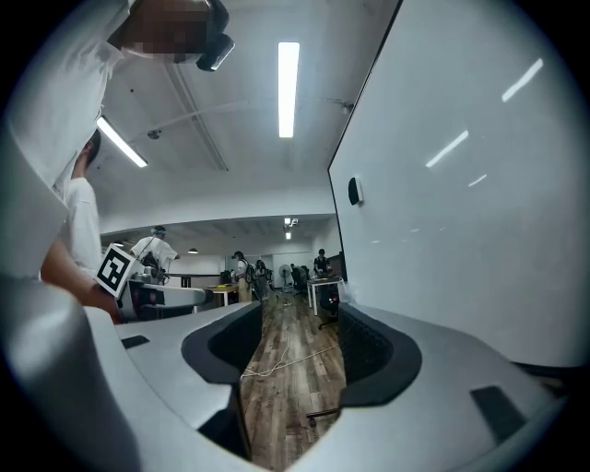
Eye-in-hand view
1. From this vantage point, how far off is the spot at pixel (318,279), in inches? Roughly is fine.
About 140 in.
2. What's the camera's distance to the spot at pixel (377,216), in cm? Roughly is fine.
Roughly 47 cm from the viewpoint.
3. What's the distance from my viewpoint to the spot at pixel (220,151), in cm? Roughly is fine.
Estimated at 250 cm.
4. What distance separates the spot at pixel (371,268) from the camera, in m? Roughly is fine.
Maybe 0.52 m.
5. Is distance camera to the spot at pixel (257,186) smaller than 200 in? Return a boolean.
True
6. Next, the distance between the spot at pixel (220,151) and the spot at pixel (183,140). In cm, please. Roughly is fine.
About 83 cm apart.
